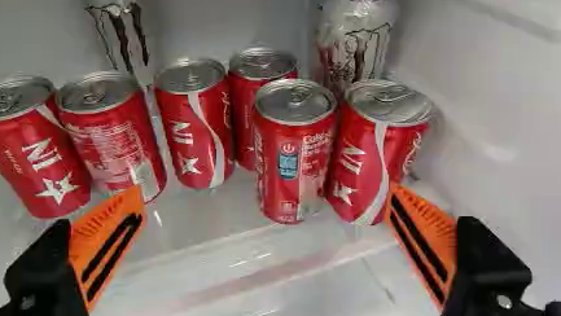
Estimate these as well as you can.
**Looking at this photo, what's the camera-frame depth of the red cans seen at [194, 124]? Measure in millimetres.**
232

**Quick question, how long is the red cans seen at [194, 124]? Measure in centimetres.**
11.0

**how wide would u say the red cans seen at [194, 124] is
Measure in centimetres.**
5.1

